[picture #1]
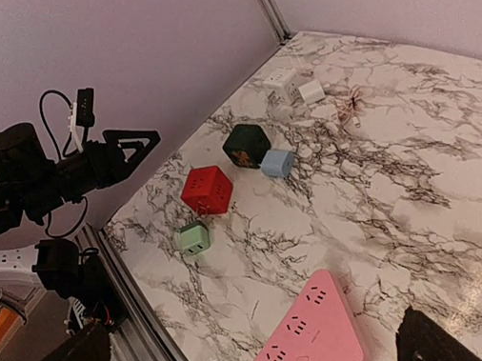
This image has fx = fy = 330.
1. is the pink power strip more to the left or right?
right
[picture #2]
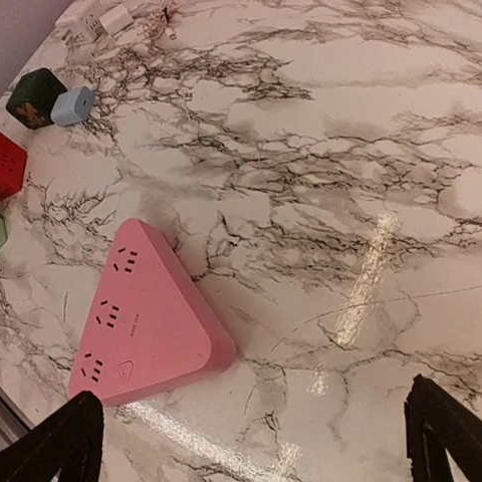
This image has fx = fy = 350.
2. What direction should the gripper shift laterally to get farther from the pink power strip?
right
